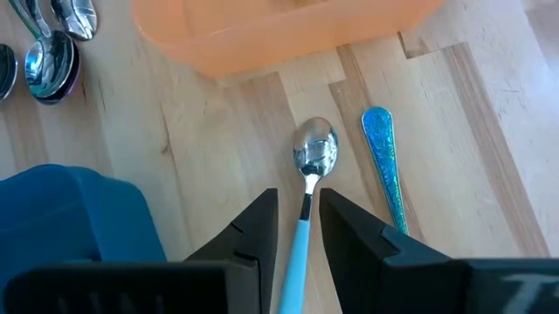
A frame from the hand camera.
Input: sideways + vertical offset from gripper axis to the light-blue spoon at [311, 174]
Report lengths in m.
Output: 0.011m right; 0.023m down.
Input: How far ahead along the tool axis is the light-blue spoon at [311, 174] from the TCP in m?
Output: Approximately 0.077m.
